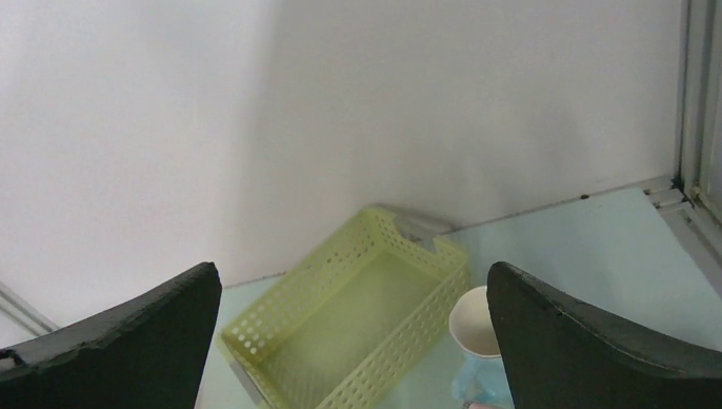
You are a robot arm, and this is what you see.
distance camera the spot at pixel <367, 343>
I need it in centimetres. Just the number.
59.3

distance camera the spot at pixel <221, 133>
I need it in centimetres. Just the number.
63.6

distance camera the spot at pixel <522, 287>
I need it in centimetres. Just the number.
12.0

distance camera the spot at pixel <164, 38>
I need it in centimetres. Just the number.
56.0

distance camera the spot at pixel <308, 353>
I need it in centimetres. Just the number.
61.6

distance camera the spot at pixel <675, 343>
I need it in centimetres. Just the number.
8.4

